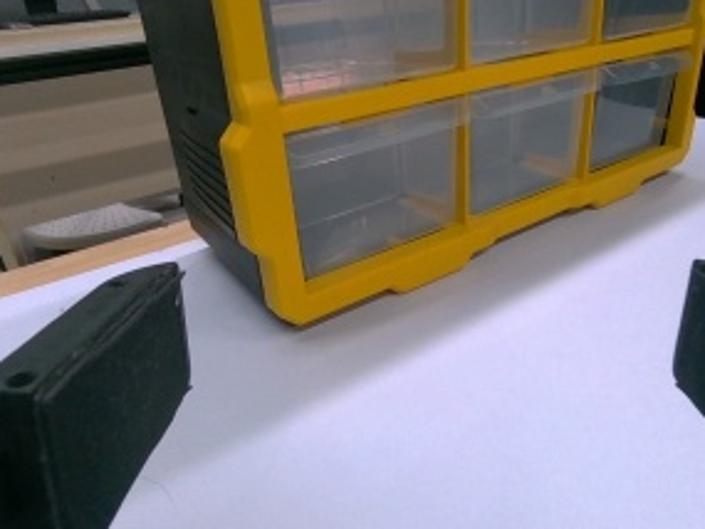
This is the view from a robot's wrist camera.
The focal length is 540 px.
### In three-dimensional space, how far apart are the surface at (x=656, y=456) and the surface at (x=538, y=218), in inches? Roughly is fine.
Straight line: 8 in.

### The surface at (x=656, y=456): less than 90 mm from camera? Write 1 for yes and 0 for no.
0

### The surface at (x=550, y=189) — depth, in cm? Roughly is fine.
Roughly 38 cm.

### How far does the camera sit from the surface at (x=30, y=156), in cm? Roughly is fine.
It's roughly 123 cm from the lens.

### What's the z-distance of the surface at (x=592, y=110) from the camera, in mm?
Its depth is about 370 mm.

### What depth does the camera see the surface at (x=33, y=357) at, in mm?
67 mm or so.

